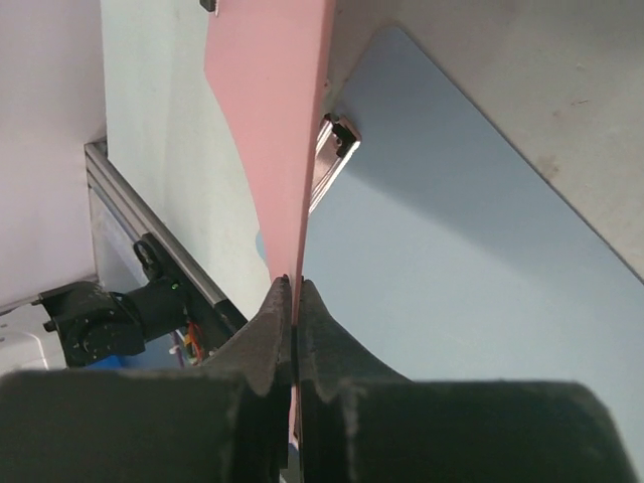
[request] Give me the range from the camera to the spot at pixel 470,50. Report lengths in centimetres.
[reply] About 20.6 centimetres.
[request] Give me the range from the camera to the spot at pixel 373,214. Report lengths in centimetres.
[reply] About 27.5 centimetres.
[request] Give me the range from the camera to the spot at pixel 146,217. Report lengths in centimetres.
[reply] About 54.0 centimetres.
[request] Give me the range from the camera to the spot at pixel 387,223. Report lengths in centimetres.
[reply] About 26.9 centimetres.
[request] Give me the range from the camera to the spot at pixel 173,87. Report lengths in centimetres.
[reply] About 40.7 centimetres.
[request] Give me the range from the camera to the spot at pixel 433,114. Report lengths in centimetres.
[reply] About 22.7 centimetres.
